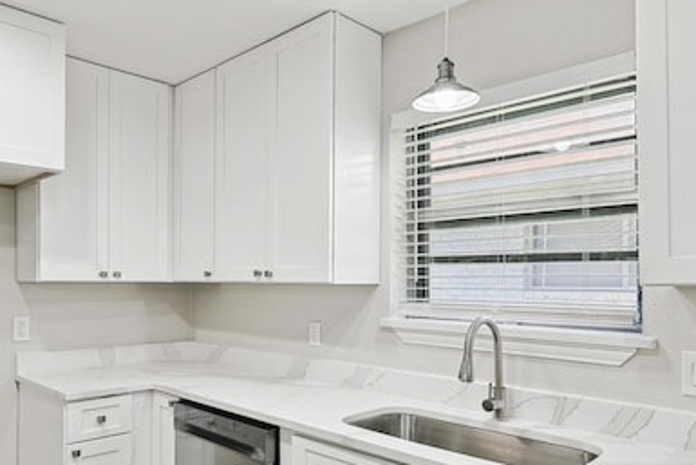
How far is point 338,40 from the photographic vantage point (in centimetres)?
236

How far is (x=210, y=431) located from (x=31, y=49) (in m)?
1.71

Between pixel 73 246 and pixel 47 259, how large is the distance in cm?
14

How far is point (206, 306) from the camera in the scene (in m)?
3.27

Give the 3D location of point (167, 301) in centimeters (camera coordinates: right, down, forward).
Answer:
(-110, 42, 322)

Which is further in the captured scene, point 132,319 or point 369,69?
point 132,319

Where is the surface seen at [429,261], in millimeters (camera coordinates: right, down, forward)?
(328, 131, 2431)

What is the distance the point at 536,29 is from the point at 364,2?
0.63m

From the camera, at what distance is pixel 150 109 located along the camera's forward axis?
296 centimetres

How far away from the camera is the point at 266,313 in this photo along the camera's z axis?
2.94 m

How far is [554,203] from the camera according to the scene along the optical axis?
2.13 meters

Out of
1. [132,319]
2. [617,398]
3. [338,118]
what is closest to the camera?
[617,398]

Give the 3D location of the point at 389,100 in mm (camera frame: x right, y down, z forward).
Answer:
(160, -561, 2529)

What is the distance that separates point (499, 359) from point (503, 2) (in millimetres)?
1310

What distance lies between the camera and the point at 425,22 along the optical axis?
8.08 feet

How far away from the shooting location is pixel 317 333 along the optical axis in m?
2.68

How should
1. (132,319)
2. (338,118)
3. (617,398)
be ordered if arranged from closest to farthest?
(617,398), (338,118), (132,319)

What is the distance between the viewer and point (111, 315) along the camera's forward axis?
293cm

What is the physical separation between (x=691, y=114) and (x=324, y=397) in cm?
149

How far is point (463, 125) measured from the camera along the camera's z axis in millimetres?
2379

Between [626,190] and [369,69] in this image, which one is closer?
[626,190]

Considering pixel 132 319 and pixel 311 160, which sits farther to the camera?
pixel 132 319

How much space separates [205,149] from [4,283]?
1203 mm
